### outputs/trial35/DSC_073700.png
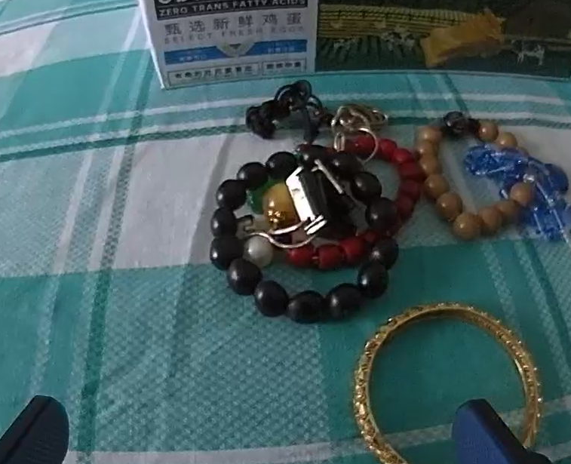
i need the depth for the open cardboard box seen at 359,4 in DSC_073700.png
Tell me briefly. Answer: Approximately 22.1 centimetres.
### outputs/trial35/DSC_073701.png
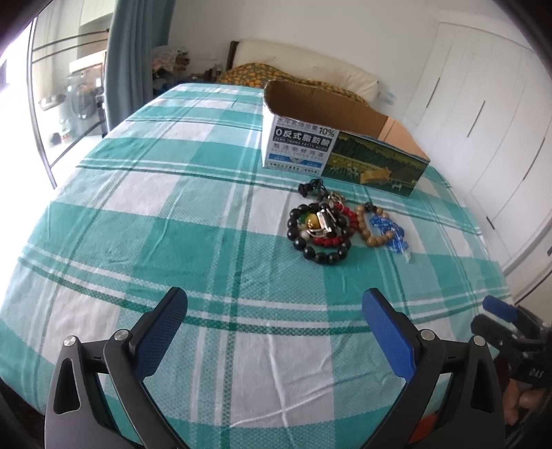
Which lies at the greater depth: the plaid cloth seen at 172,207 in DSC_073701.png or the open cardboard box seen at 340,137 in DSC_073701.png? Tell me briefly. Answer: The open cardboard box is further away.
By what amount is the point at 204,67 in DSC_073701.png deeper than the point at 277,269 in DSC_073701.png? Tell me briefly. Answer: by 166.2 centimetres
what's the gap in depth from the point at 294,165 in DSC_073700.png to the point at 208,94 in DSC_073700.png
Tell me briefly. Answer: Just about 5.7 centimetres.
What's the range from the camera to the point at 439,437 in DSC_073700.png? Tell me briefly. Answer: Close to 13.4 centimetres.
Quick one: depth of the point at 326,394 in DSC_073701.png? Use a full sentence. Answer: The camera is 12.0 centimetres from the point at 326,394 in DSC_073701.png.
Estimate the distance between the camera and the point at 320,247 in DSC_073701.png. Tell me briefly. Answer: About 21.6 centimetres from the camera.
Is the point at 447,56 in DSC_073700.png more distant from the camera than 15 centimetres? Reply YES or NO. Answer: YES
